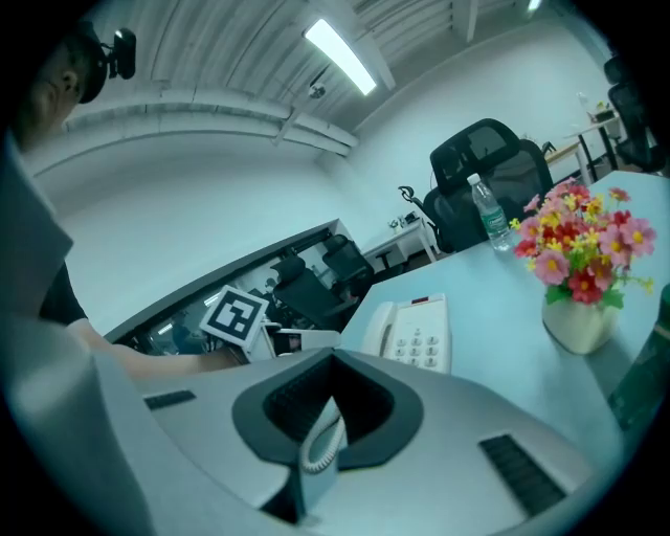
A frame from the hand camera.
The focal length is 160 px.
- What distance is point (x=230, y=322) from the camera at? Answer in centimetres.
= 15.6
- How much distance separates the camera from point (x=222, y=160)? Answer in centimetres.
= 137.1
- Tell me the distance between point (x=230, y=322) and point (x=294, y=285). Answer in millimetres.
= 1014
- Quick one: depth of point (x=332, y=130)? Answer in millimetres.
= 1828
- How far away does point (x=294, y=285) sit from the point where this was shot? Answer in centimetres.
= 115.0
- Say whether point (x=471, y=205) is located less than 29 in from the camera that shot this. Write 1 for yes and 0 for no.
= 1
